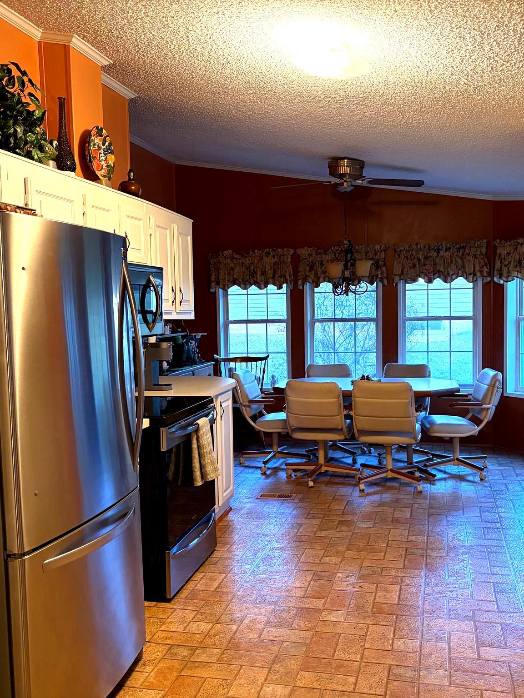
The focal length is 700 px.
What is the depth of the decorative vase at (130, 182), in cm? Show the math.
Edge pixels: (133, 169), (118, 190)
Actual size ~ 14.8 cm
Size in the image = sqrt((133 - 118)**2 + (190 - 169)**2) = 26 px
Distance from the camera = focal length * actual size / size in the image = 700 * 14.8 / 26 = 398.5 cm
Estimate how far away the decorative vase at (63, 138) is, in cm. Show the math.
Edge pixels: (59, 96), (72, 173)
Actual size ~ 38.0 cm
Size in the image = sqrt((72 - 59)**2 + (173 - 96)**2) = 78 px
Distance from the camera = focal length * actual size / size in the image = 700 * 38.0 / 78 = 341.0 cm
